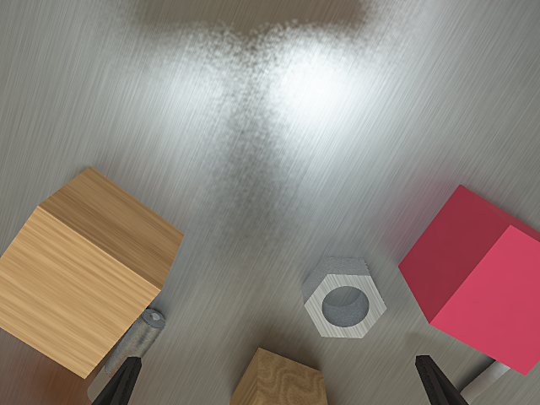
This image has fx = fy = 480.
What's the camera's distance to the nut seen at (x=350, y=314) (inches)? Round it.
Depth: 7 inches.
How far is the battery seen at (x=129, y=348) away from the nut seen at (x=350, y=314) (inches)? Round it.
approx 3 inches
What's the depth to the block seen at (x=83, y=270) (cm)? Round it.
13 centimeters or so.
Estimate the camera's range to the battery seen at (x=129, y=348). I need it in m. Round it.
The battery seen at (x=129, y=348) sits about 0.18 meters away.
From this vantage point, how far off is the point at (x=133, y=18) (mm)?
The camera is 150 millimeters from the point at (x=133, y=18).
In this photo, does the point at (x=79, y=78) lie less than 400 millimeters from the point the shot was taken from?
Yes
